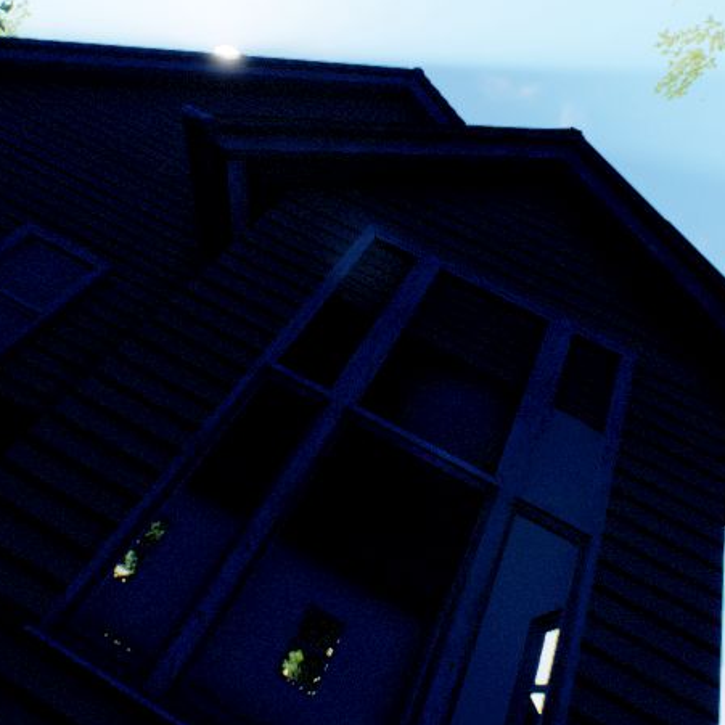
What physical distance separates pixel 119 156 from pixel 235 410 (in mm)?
4451

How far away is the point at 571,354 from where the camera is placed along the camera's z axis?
553cm

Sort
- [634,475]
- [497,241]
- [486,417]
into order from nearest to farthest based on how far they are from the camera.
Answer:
[634,475] < [497,241] < [486,417]

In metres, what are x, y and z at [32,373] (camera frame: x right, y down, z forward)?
(-2.76, 0.08, 4.58)

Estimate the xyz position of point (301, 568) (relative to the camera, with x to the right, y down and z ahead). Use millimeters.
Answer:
(-1488, 5148, 13543)

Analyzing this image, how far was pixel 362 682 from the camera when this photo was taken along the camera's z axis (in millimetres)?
12390

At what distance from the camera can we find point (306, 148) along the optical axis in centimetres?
414

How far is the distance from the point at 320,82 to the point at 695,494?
22.3 feet

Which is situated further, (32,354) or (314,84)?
(314,84)

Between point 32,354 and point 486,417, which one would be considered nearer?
point 32,354

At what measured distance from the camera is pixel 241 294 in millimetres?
3896

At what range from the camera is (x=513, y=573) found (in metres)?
8.61

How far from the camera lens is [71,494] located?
299cm

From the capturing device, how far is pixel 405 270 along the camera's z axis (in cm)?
587

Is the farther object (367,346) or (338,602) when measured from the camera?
(338,602)

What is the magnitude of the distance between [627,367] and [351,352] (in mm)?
8761

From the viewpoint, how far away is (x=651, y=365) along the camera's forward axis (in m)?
4.08

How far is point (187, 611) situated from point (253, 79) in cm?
669

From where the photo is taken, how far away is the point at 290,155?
13.6 feet

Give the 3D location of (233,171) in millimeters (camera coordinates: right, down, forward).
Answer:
(-1050, -1590, 4238)

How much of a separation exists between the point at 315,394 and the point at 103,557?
148 cm

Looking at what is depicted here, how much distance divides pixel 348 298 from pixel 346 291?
9 centimetres

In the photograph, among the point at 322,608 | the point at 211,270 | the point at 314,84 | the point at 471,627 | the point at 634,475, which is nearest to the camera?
the point at 471,627
